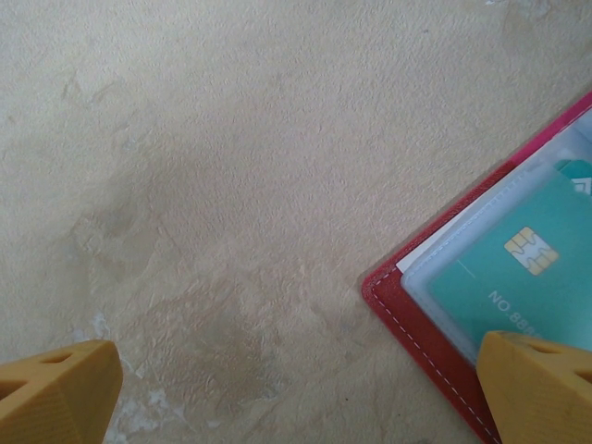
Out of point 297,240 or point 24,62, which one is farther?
point 24,62

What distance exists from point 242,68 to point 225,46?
0.011m

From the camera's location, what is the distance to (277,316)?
4.42 inches

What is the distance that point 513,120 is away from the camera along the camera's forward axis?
10.6cm

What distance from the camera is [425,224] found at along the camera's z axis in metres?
0.107

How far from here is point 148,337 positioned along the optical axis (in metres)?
0.119

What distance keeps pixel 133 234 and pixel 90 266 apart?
2.0 cm

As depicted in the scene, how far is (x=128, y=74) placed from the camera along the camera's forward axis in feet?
0.438

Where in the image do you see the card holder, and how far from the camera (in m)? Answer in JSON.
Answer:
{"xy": [435, 347], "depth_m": 0.101}

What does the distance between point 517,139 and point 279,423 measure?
11.0 cm

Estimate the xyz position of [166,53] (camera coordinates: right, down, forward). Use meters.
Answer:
(-0.046, -0.061, 0.131)

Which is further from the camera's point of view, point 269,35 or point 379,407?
point 269,35

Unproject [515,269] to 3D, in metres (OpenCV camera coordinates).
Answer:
(0.060, 0.013, 0.096)

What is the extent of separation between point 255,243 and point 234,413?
0.053m

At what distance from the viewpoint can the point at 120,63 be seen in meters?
0.135

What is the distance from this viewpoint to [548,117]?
10.5 cm

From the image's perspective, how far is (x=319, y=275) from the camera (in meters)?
0.111
